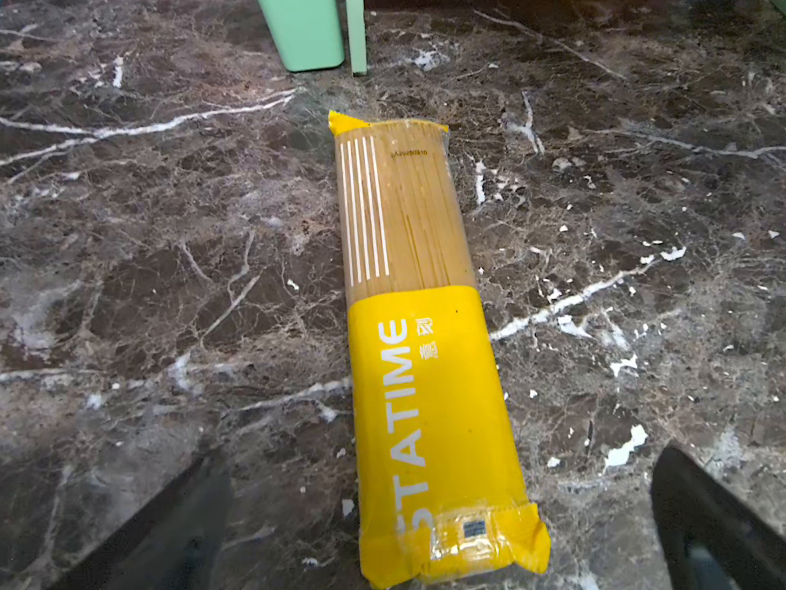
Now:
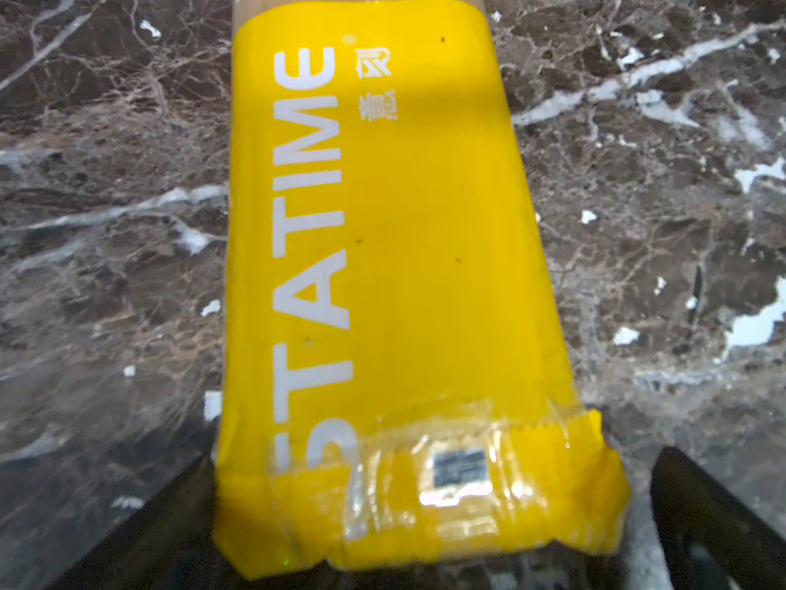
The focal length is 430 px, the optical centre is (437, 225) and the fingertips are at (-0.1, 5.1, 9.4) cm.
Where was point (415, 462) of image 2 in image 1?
[456, 526]
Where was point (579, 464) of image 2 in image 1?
[526, 527]
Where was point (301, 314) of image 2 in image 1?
[404, 460]
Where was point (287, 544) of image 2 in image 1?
[404, 566]
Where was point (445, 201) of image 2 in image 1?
[462, 401]
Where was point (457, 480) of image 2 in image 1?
[473, 533]
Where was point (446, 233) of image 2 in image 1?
[464, 418]
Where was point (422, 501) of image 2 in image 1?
[460, 543]
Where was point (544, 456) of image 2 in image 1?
[510, 523]
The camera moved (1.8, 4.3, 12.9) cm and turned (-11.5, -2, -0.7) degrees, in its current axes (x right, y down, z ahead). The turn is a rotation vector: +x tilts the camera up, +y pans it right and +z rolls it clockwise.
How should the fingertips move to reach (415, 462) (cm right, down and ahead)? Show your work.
Match in image 1: (456, 526)
Lens distortion: small, but non-square pixels can throw off triangulation
Depth by eye ≈ 7.6 cm
Right of the camera ≈ -0.4 cm
Down from the camera ≈ 3.9 cm
From the fingertips = (right, down, depth) − fingertips = (-0.4, 3.9, 7.6) − (-0.1, 5.1, 9.4) = (-0.3, -1.2, -1.8) cm
If I closed now, would that point be between the fingertips? no
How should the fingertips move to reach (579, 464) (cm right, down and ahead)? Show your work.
Match in image 1: (526, 527)
Lens distortion: small, but non-square pixels can throw off triangulation
Depth by eye ≈ 8.6 cm
Right of the camera ≈ 2.8 cm
Down from the camera ≈ 4.4 cm
From the fingertips = (right, down, depth) − fingertips = (2.8, 4.4, 8.6) − (-0.1, 5.1, 9.4) = (2.9, -0.7, -0.8) cm
If I closed now, would that point be between the fingertips? maybe
